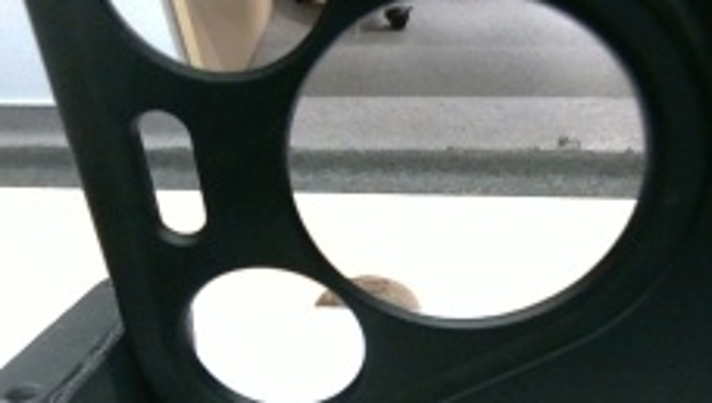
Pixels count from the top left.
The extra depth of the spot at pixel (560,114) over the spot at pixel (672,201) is 1.42 meters.
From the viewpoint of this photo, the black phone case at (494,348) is 0.07 meters away.
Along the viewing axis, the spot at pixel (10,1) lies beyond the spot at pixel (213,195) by 1.31 meters.
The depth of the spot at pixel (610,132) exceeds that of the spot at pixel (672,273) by 1.35 meters.
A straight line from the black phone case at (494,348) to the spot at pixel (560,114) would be 1.49 meters long.
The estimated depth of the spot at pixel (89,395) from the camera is 0.07 meters.
